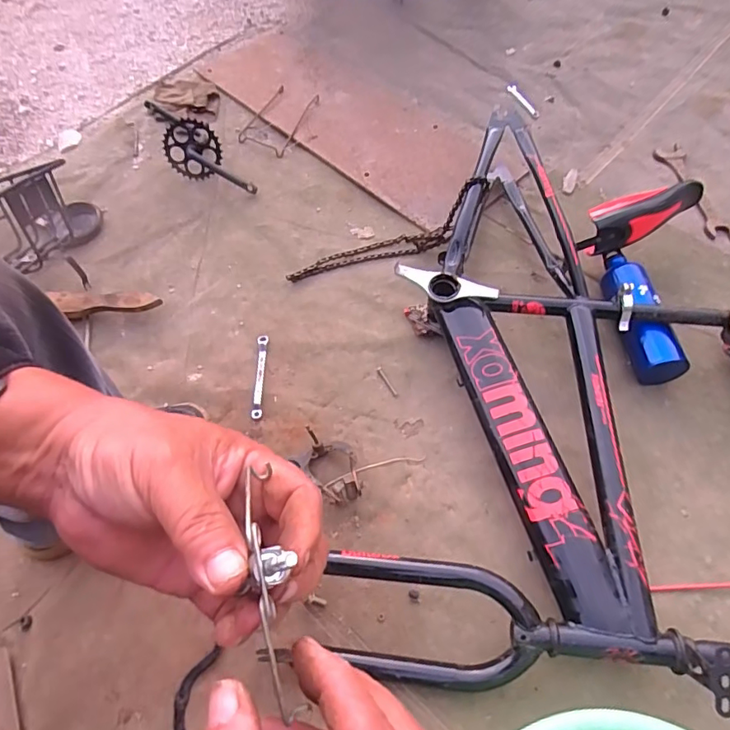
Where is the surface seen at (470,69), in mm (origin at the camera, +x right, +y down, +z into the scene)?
(220, -618, 1084)

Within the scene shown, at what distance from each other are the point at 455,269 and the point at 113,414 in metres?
0.612

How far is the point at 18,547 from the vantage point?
677 mm

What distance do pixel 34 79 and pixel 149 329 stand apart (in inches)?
33.18

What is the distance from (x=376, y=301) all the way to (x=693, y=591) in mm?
586

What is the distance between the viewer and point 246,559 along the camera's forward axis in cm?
20.2

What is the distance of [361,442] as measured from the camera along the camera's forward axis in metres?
0.736

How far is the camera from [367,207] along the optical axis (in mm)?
948

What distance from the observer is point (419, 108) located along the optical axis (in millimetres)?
1040

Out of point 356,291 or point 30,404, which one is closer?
point 30,404

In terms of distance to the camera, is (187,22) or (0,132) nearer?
(0,132)

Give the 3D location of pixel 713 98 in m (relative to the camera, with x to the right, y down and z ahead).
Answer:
(0.697, -0.534, 1.038)

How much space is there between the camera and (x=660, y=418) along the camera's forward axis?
745mm

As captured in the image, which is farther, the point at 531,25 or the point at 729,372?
the point at 531,25

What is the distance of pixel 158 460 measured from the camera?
218 millimetres

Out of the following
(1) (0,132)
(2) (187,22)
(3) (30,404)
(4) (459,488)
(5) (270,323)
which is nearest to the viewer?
(3) (30,404)

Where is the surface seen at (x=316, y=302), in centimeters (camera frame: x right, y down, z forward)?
(-7.9, -10.2, 85.4)

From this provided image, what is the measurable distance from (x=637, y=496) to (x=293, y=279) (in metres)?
0.608

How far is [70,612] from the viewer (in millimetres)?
643

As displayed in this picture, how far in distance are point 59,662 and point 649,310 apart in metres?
0.880

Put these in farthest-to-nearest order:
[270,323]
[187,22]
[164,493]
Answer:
[187,22], [270,323], [164,493]

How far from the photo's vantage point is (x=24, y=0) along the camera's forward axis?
140.4cm

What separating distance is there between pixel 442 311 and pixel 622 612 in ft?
1.420
